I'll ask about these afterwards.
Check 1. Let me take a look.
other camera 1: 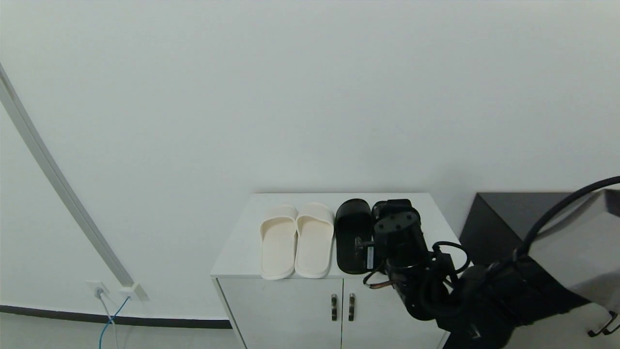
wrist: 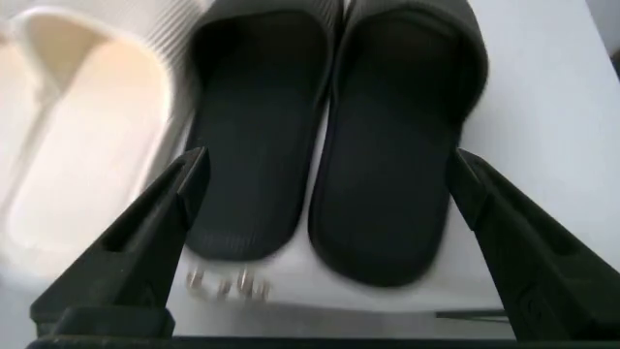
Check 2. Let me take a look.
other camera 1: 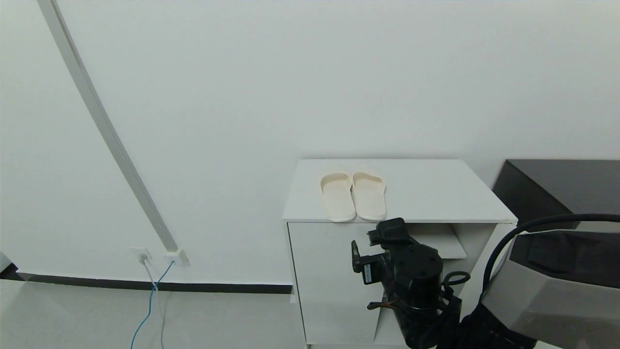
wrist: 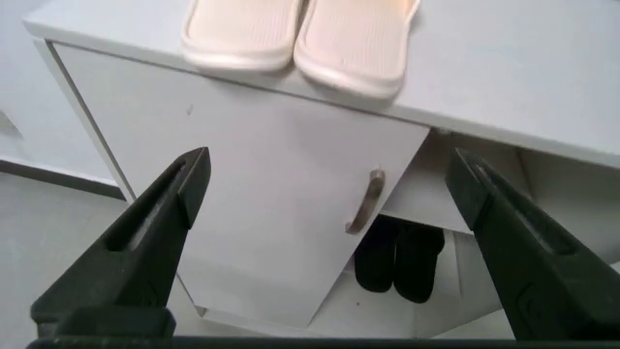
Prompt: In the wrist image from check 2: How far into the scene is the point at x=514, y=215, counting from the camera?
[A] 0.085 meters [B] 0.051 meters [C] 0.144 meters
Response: A

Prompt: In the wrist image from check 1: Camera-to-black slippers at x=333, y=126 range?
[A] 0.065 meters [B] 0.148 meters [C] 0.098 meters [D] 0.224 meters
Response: D

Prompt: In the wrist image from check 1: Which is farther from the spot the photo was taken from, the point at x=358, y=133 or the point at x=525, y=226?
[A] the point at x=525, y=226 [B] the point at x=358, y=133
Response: B

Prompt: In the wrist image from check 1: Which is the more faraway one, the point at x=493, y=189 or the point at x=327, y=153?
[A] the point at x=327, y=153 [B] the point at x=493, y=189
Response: A

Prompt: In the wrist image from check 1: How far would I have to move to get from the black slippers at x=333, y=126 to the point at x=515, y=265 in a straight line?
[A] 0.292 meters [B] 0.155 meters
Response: B

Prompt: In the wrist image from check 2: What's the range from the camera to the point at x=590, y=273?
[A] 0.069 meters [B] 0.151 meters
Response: A

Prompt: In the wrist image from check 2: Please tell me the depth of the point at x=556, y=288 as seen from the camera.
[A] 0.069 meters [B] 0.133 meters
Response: A

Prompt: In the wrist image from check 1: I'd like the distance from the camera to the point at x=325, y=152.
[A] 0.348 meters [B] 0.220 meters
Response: B

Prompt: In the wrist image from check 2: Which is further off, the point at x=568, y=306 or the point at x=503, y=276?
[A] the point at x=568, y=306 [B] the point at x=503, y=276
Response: B

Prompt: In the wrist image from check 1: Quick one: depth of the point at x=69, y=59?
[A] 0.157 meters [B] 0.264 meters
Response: B

